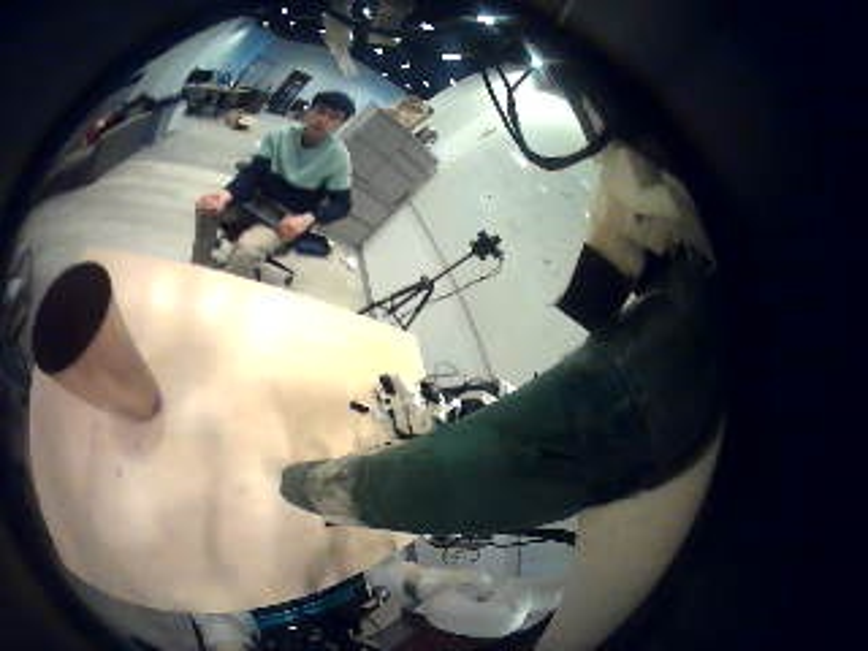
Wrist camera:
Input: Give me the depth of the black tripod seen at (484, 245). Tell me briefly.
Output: The black tripod seen at (484, 245) appears at a camera distance of 70.4cm.
